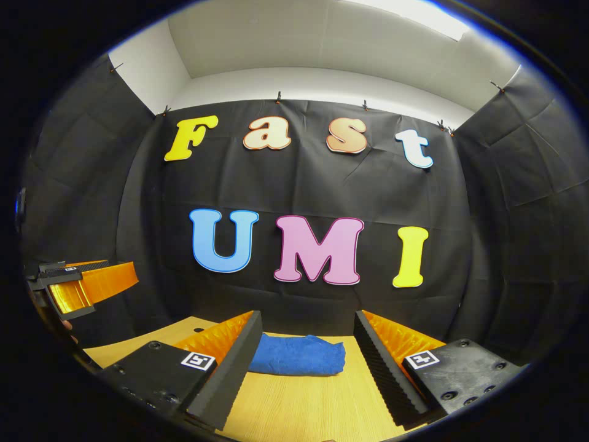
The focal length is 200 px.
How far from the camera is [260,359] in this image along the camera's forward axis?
1.763 feet

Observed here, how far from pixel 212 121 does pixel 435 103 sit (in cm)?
179.4

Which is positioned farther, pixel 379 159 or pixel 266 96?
pixel 266 96

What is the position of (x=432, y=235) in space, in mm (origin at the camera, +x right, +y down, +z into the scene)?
(680, 76, 797)

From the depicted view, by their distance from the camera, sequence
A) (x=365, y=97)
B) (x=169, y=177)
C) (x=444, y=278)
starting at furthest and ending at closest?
1. (x=365, y=97)
2. (x=169, y=177)
3. (x=444, y=278)

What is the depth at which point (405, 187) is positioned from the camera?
848 millimetres

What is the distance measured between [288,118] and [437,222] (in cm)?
100.6

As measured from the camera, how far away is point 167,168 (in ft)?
2.961

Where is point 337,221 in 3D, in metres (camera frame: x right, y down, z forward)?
(0.182, 0.000, 0.820)

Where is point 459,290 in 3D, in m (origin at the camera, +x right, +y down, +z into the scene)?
(0.906, 0.431, 0.725)

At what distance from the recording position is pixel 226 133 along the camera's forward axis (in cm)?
92.5

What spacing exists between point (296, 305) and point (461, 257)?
91.8cm

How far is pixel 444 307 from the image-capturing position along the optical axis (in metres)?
0.718

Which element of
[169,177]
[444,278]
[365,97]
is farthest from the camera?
[365,97]

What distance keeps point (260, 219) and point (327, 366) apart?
727mm

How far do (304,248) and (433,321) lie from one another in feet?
2.761

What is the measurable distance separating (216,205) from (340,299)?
2.418 ft

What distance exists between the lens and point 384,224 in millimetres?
816

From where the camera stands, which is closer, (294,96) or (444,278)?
(444,278)

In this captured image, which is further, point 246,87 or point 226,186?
point 246,87

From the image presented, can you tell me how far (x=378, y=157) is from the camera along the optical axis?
884 millimetres

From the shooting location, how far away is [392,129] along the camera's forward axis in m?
0.939

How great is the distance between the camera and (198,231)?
33.38 inches
